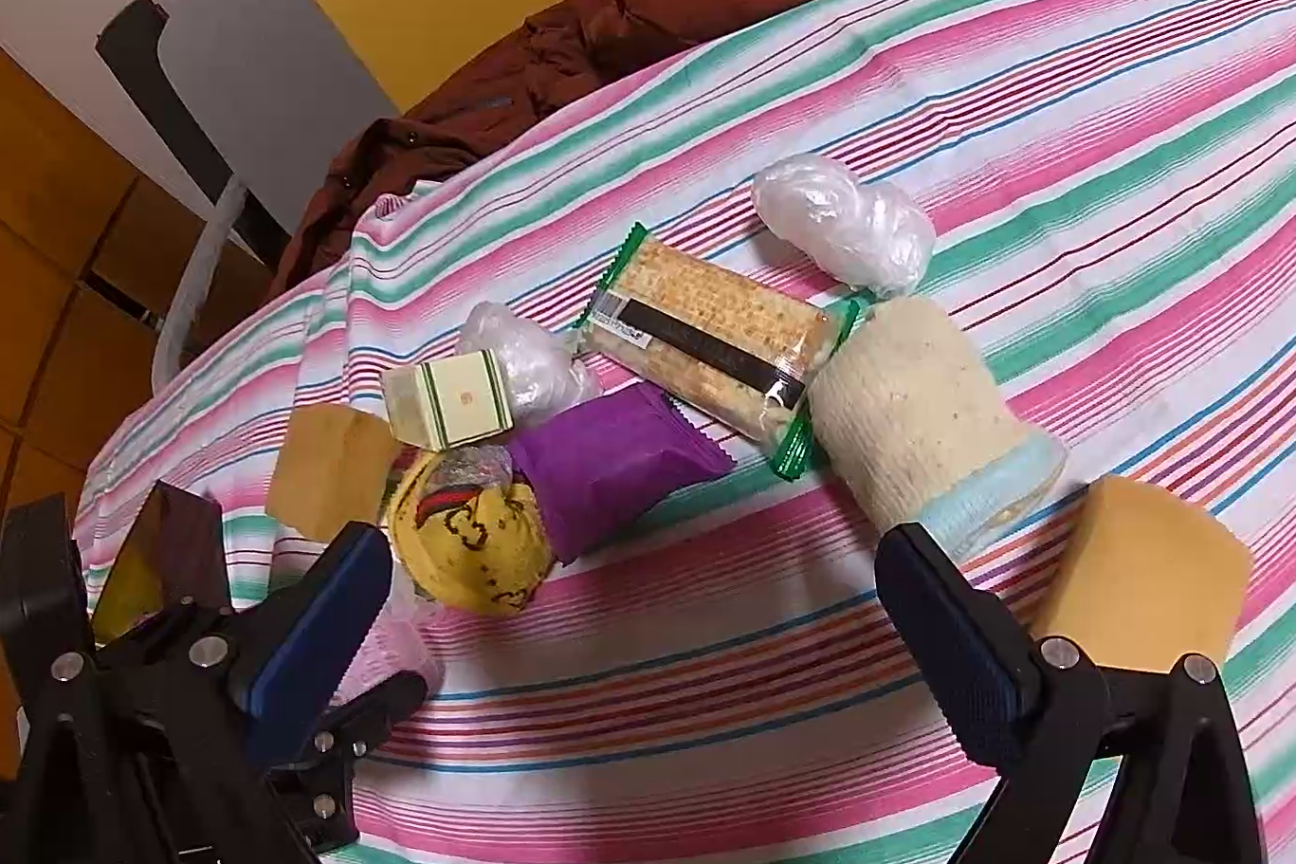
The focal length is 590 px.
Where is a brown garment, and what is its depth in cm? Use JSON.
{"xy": [642, 4], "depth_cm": 32.9}
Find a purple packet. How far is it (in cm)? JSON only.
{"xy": [615, 453], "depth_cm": 18.8}
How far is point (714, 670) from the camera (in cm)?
16.6
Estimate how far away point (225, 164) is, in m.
0.944
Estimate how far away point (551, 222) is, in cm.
30.5
